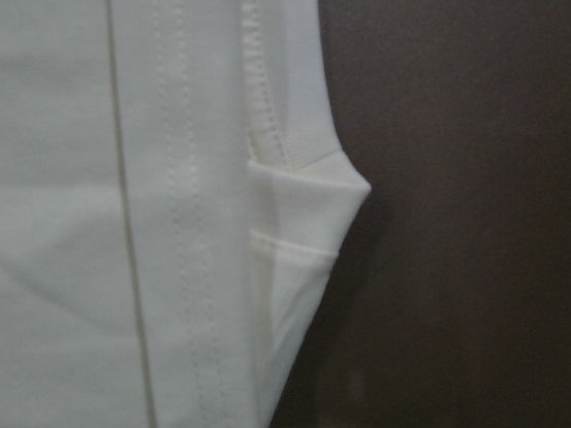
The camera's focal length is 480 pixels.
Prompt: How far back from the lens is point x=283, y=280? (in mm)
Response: 143 millimeters

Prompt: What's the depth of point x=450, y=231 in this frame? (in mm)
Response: 153 millimeters

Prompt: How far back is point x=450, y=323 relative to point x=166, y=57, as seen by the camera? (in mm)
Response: 22 millimeters

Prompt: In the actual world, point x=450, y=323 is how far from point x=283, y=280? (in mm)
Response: 57 millimeters

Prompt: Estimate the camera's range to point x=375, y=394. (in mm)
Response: 151 millimeters

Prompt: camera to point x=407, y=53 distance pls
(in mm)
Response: 149 millimeters

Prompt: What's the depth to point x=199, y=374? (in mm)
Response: 135 millimeters

